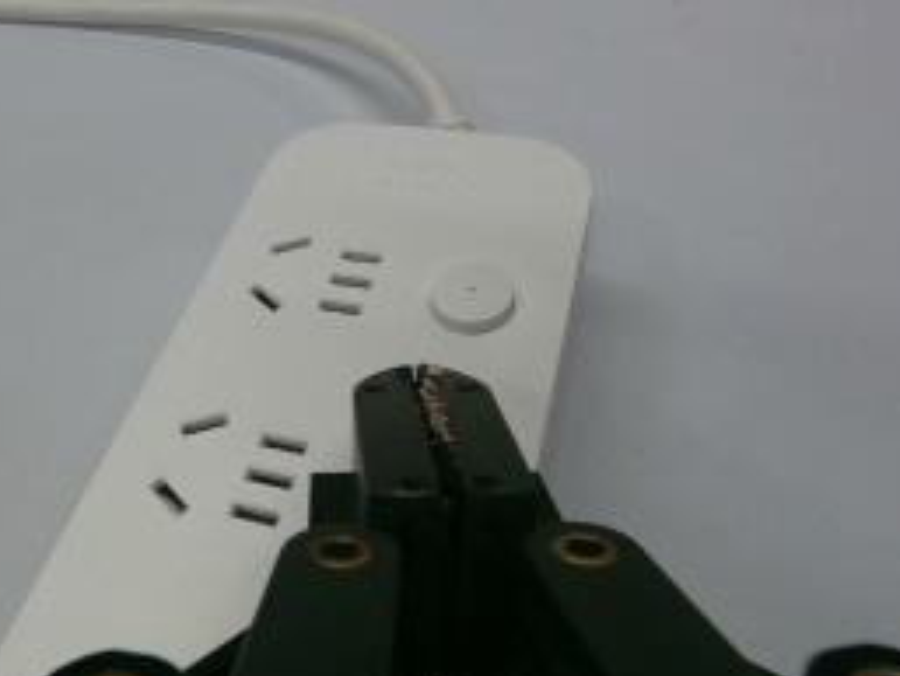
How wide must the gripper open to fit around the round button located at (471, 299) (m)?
0.013
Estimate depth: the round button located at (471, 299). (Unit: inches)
5.0
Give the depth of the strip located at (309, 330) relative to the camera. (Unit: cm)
13.2
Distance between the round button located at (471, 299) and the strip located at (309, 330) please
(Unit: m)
0.028
